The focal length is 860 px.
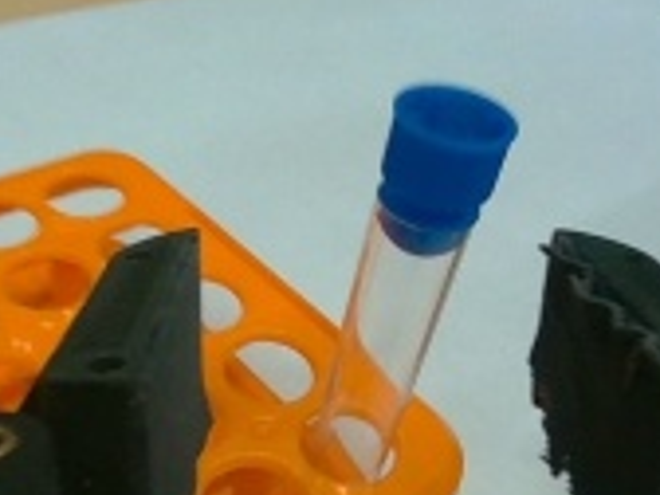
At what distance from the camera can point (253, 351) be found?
0.195 meters

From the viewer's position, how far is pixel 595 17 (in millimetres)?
484

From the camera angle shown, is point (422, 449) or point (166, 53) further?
point (166, 53)

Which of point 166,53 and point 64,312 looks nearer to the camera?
point 64,312

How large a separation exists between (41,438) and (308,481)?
83mm

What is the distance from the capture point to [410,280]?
0.123m

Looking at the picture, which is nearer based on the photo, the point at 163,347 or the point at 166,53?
the point at 163,347

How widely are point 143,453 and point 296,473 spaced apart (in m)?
0.075

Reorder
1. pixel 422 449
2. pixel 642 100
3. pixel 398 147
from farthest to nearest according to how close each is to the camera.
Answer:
pixel 642 100, pixel 422 449, pixel 398 147

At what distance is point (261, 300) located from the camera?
0.593 feet

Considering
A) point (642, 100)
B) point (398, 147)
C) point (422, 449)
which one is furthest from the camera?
point (642, 100)

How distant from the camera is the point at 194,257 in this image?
0.345 ft

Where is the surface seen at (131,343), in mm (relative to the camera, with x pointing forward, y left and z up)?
(80, 19, -9)

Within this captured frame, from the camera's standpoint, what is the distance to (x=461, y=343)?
0.255 meters

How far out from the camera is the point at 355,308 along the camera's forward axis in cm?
13.1

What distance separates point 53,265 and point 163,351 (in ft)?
0.350

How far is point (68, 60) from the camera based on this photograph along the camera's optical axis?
0.347 meters

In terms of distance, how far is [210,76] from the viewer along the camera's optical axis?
1.168ft

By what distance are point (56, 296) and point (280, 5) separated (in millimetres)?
282

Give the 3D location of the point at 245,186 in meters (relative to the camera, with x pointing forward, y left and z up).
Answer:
(0.298, 0.030, 0.021)

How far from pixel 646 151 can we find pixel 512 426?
7.29 inches

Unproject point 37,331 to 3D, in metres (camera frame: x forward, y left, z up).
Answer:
(0.163, 0.057, -0.017)

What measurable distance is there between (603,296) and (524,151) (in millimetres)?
268
